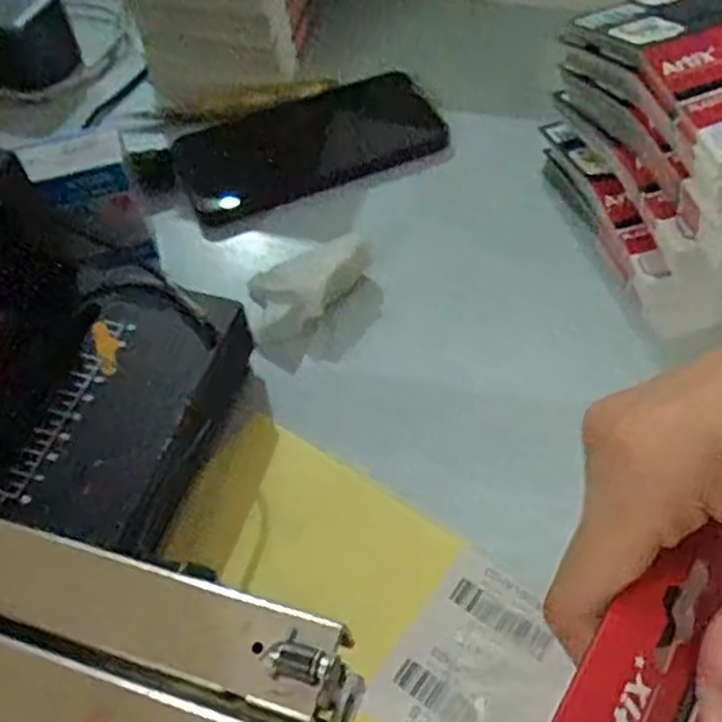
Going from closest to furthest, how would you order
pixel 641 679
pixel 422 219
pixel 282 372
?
1. pixel 641 679
2. pixel 282 372
3. pixel 422 219

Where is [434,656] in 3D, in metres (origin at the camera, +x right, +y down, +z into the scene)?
(0.030, 0.118, 0.306)

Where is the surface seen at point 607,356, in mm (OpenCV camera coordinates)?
(124, -2, 384)

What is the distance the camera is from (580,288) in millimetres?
411

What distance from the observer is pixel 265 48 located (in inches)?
19.95

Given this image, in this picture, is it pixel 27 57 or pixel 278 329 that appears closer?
pixel 278 329

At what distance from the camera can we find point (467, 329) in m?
0.402

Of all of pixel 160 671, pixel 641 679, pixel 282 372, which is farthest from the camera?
pixel 282 372

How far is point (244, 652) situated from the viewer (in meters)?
0.201

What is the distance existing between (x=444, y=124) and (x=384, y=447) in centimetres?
22.6

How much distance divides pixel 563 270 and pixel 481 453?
123mm

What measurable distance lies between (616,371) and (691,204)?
0.281 feet

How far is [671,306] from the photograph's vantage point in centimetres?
37.8

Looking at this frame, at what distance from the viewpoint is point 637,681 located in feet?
0.530

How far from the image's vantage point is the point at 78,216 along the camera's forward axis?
39.4cm

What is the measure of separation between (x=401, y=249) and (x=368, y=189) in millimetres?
55

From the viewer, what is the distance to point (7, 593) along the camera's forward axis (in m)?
0.220

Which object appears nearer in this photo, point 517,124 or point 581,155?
point 581,155

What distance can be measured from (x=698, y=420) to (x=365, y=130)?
0.352 m

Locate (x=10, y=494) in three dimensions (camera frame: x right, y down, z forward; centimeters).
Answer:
(-14.1, 5.4, 30.7)

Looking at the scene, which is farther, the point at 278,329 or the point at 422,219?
the point at 422,219

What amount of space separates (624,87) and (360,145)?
0.569 ft

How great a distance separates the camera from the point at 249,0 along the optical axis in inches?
19.04
